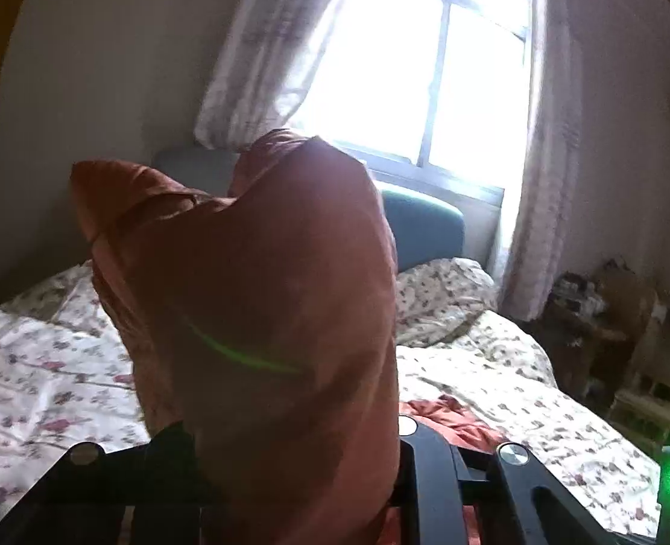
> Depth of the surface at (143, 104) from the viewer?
47.1 inches
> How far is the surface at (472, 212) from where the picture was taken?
63.8 inches
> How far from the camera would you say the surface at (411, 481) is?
2.6 inches
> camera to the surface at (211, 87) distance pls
43.8 inches
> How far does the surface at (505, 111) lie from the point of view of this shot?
63.6 inches
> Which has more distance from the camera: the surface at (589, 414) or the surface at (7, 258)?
the surface at (7, 258)
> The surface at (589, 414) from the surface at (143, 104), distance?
65.9 inches
